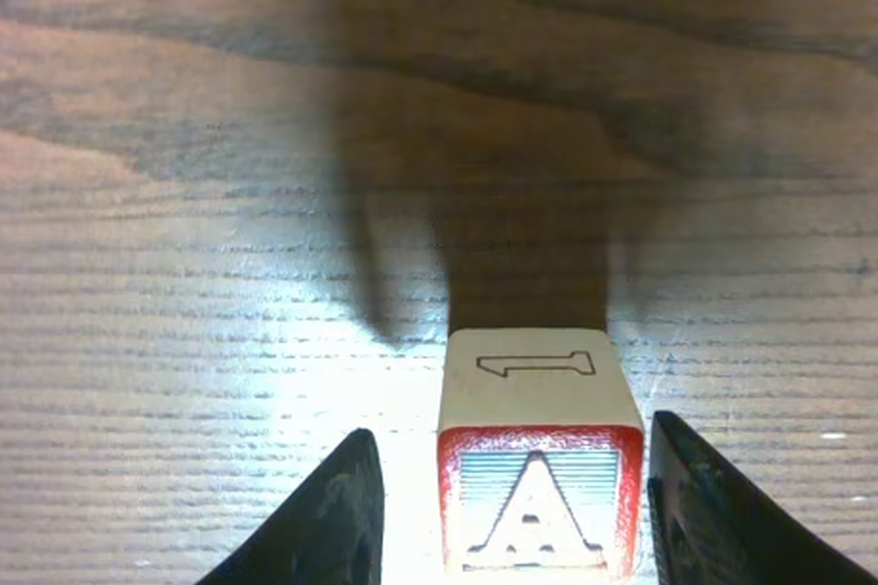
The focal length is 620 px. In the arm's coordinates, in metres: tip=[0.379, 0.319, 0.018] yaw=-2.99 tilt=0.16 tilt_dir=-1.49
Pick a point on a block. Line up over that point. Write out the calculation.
Block: pixel (539, 431)
Where the gripper would land: (497, 475)
Gap right in the picture ≈ 0.006 m
Gap up in the picture ≈ 0.012 m
Picture right, in the arm's axes = (cos(yaw), sin(yaw)) = (cos(-2.99), sin(-2.99)) = (-0.989, -0.151)
Picture up, in the arm's axes = (-sin(yaw), cos(yaw)) = (0.151, -0.989)
Move = gap right * picture right + gap up * picture up = 0.006 * (-0.989, -0.151) + 0.012 * (0.151, -0.989) = (-0.004, -0.013) m
New position = tip + move = (0.379, 0.319) + (-0.004, -0.013) = (0.375, 0.306) m
Distance to move = sqrt((-0.004)^2 + (-0.013)^2) = 0.014 m
Lined up already (within 0.02 m)? 0.014 < 0.02, so yes
